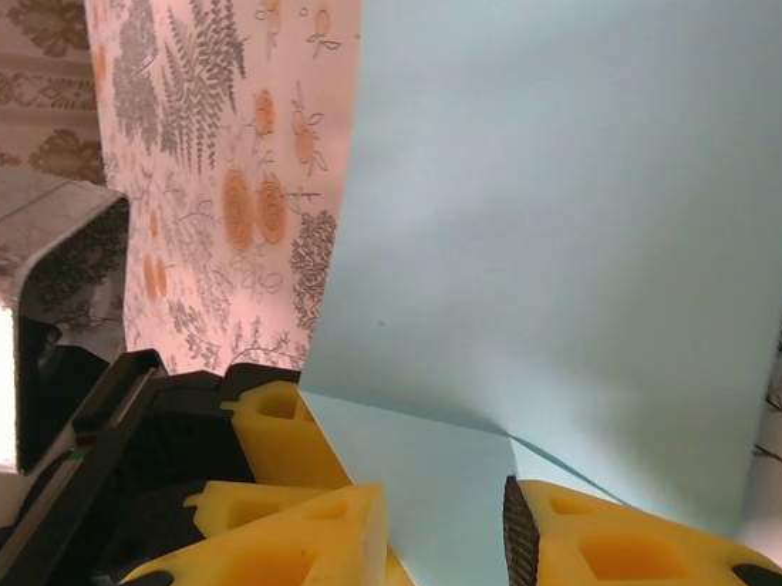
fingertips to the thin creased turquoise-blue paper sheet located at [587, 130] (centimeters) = 7.3
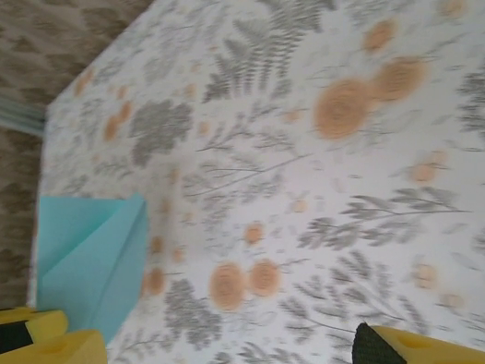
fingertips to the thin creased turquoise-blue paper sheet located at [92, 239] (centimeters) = 22.6
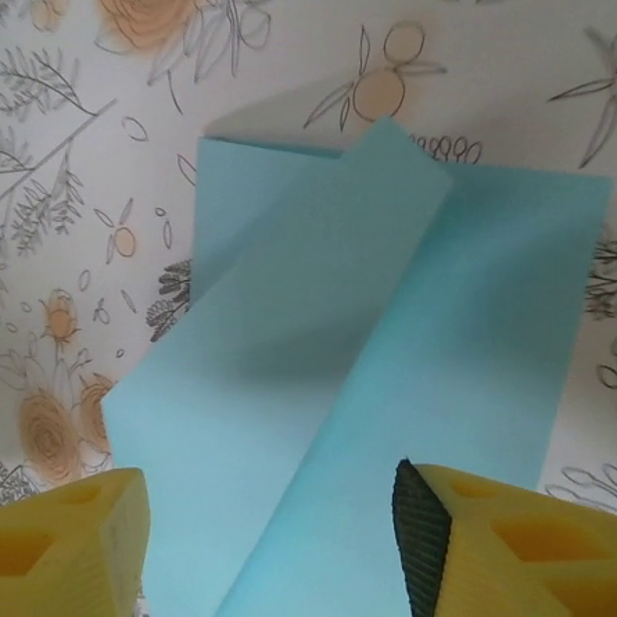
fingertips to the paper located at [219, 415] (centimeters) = 4.0
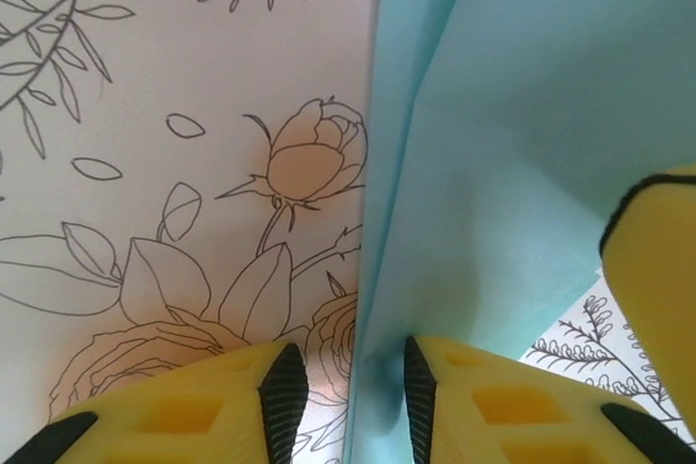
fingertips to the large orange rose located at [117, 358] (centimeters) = 4.2
